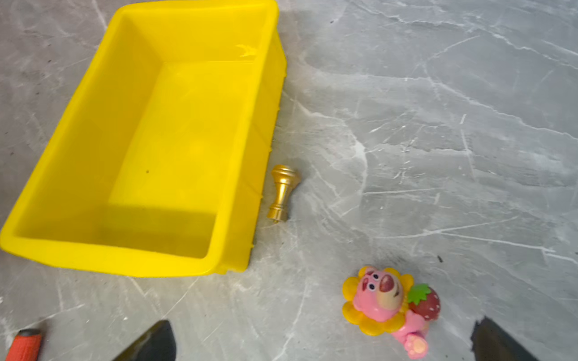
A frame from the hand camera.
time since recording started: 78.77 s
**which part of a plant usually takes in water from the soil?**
the roots

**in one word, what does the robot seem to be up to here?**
sorting

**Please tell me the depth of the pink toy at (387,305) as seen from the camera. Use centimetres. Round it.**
Close to 20 cm.

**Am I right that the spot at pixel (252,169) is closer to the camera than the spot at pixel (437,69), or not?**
yes

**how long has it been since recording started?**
it's been 78.77 seconds since recording started.

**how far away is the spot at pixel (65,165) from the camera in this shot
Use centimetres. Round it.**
I'd estimate 29 cm.

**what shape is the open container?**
roughly rectangular

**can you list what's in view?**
there's a yellow bin, a small gold piece like a chess pawn, a pink toy with yellow petals and a strawberry, part of a red and black object, and dark gripper tips over a gray marbled surface.

